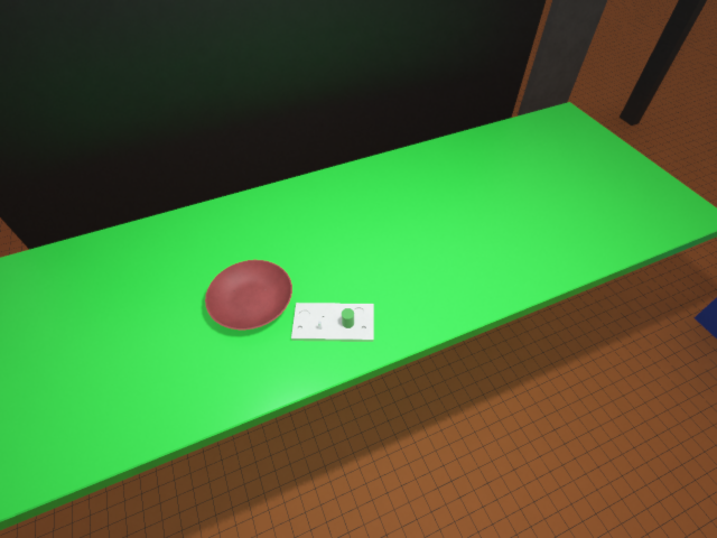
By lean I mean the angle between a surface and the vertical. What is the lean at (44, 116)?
Approx. 0°.

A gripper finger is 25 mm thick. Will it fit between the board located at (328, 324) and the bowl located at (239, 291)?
No.

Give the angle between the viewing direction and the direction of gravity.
Approx. 39°.

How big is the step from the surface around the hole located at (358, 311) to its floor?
Approx. 4 mm.

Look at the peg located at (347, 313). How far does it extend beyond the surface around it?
Approx. 30 mm.

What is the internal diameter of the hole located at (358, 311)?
Approx. 19 mm.

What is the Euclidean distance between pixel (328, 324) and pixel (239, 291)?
Approx. 182 mm.

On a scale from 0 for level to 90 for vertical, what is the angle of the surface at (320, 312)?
Approx. 0°.

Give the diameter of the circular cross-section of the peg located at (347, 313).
Approx. 22 mm.

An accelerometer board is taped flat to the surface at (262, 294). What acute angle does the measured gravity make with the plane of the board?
Approx. 90°.

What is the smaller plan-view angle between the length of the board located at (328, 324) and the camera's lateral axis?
Approx. 1°.

